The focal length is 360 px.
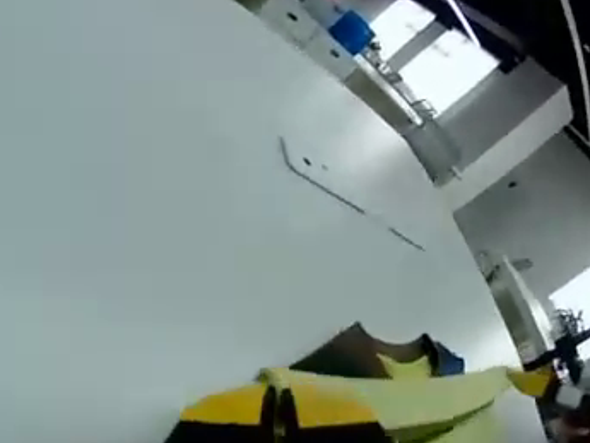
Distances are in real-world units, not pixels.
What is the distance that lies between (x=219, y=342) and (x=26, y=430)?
103 mm

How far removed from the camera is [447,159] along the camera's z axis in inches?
108.76

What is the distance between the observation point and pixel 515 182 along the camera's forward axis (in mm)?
4477

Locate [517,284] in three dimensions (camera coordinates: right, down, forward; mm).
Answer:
(1447, 392, 1991)

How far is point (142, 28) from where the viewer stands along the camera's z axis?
318mm

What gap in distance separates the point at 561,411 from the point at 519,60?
5.531 meters

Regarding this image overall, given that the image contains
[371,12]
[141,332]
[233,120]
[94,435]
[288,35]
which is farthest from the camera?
[371,12]

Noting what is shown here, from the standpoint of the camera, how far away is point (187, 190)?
8.65 inches

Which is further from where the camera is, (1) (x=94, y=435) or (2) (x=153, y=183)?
(2) (x=153, y=183)

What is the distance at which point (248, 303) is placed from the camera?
0.199m

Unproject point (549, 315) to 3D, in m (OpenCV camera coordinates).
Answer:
(3.189, 1.120, 3.545)

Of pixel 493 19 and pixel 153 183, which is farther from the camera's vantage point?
pixel 493 19

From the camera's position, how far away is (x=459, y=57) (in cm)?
514.6

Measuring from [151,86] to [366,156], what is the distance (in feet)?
1.358

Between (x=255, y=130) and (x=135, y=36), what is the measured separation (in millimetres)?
157

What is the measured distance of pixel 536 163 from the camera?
4.313m

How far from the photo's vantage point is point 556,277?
371.3cm
